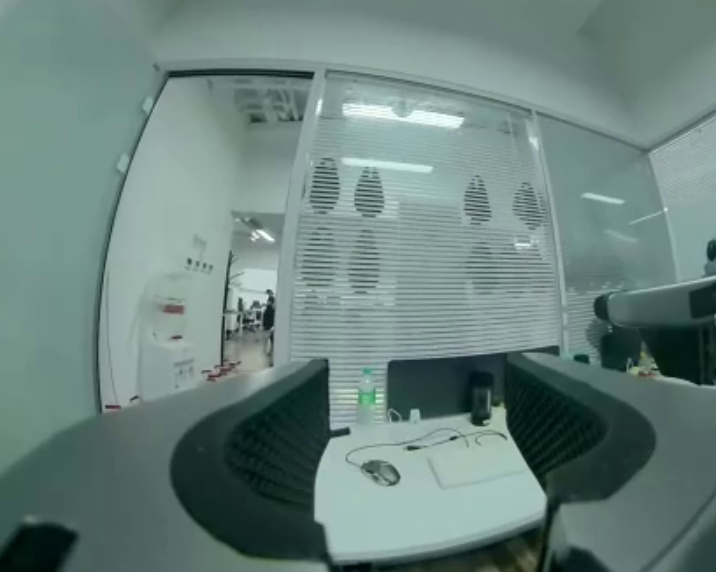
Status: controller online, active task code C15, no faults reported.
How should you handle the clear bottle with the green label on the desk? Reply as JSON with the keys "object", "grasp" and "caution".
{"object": "clear bottle with green label", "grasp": "close the fingers around the sides of the bottle's body and keep it upright", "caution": "squeeze gently so the bottle does not crumple or tip over"}
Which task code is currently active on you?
The active task code is C15.
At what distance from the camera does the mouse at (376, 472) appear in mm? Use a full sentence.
Relative to the camera, the mouse at (376, 472) sits at a depth of 673 mm.
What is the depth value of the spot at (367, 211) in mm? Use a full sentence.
The spot at (367, 211) has a depth from the camera of 1118 mm.
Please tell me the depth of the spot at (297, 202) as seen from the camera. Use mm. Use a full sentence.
The camera sees the spot at (297, 202) at a depth of 1039 mm.
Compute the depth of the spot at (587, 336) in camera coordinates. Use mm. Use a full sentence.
Seen from the camera, the spot at (587, 336) lies at a depth of 1056 mm.
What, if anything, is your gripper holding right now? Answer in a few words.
Nothing; the gripper is open.
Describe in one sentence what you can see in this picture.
Between two dark gripper fingers, there is a white desk with a computer mouse, a cable, a clear bottle and a dark bottle-like container, in front of a glass partition with blinds in an office.
